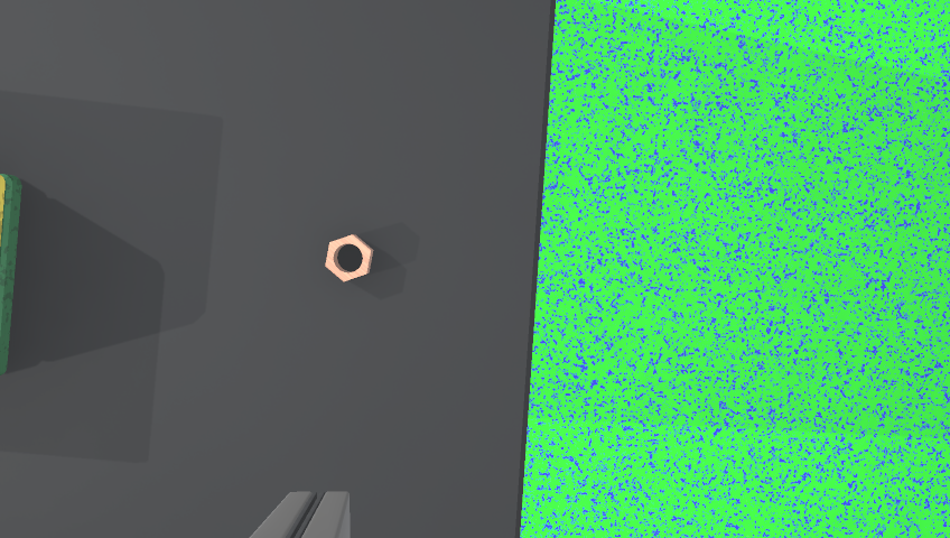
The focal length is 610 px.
Question: Distance and direction, both horizontal and vertical, from the gripper's aim to the point at (111,19)?
Answer: Translate 8.0 cm left and 12.2 cm up.

Question: Distance and direction, both horizontal and vertical, from the gripper's aim to the point at (422,523)?
Answer: Translate 1.4 cm right and 3.8 cm down.

Question: Find the depth of the nut at pixel (335,265).
Answer: Close to 18.7 cm.

Question: In the image seen by the wrist camera, must the arm shift upward or downward to aim at the nut at pixel (335,265)?
Answer: Direction: up.

Question: Teleop check: in the wrist view, should I jog up or down to line up with the point at (353,194), and how far?
Answer: The point at (353,194) is 6.9 cm up.

Question: how far forward along the gripper's axis is the point at (422,523) relative to the finger tips
Answer: I'd say 8.0 cm.

